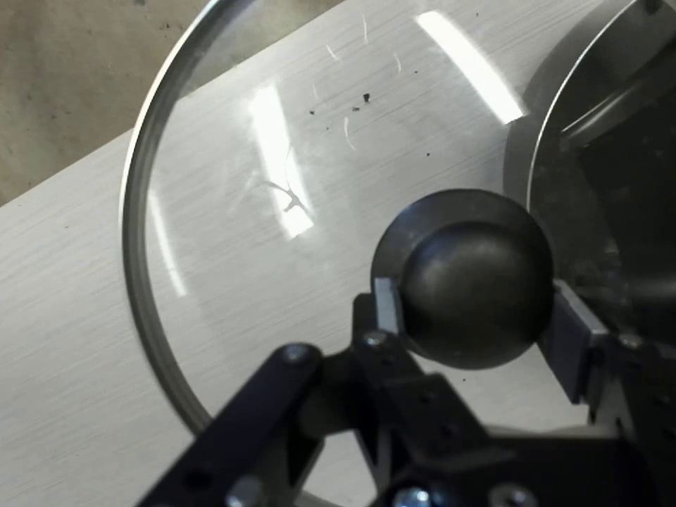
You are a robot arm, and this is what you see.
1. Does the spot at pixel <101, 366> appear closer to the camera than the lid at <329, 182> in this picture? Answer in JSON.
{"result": false}
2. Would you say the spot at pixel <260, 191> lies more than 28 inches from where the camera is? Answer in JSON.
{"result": false}
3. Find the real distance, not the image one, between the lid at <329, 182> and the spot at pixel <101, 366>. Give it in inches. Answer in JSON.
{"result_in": 10.7}
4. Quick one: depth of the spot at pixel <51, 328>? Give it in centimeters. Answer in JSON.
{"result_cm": 47.2}
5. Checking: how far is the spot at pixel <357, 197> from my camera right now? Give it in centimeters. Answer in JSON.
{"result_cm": 39.8}
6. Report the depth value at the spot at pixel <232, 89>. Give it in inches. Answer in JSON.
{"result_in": 15.2}
